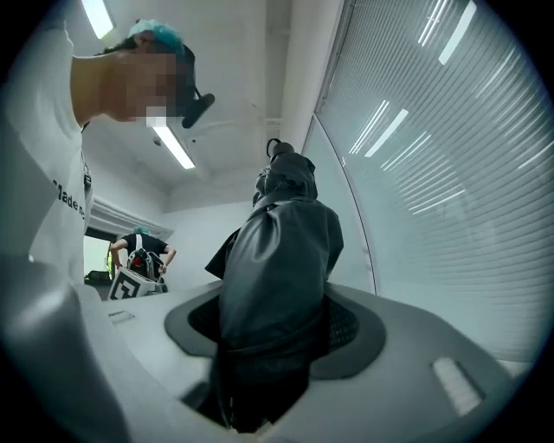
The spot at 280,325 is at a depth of 0.07 meters.
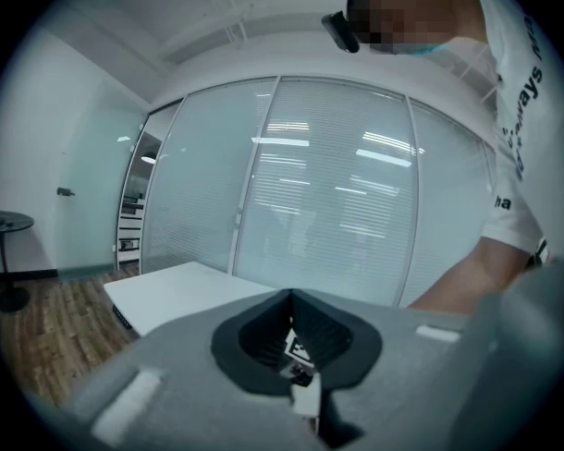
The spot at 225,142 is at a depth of 0.89 meters.
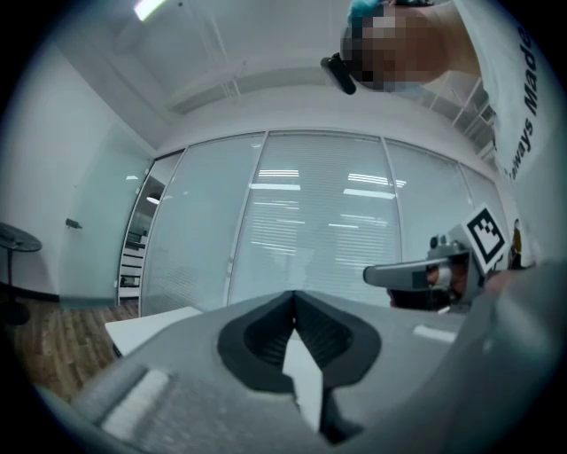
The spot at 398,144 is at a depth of 0.99 meters.
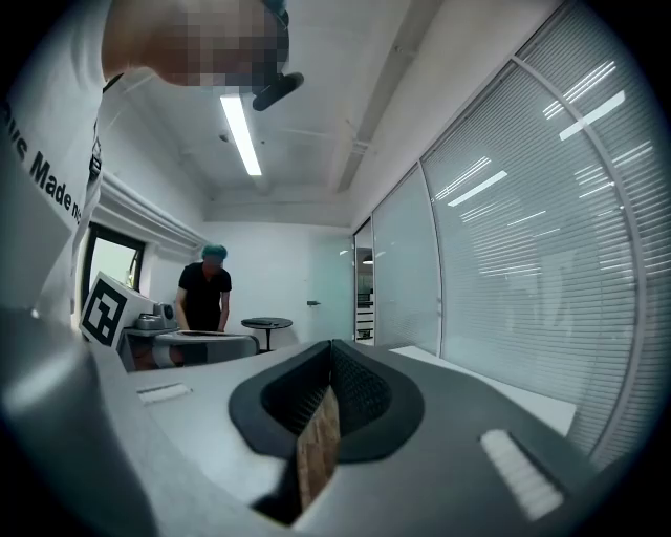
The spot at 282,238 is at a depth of 3.28 meters.
